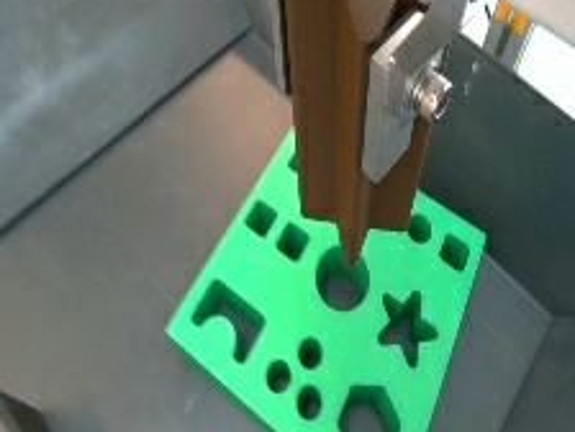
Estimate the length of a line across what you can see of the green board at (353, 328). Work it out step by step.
True size ≈ 22.7 cm
Edges: (221, 245), (440, 383)
Size in the image = √((440 − 221)² + (383 − 245)²) = 259 px
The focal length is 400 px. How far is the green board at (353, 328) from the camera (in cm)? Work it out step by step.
Depth = focal length × true size / size in the image = 400 × 22.7 / 259 = 35.1 cm
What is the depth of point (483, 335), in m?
0.422
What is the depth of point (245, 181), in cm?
49.3
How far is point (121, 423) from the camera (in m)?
0.375
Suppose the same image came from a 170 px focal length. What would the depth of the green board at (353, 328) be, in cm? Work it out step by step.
Depth = focal length × true size / size in the image = 170 × 22.7 / 259 = 14.9 cm
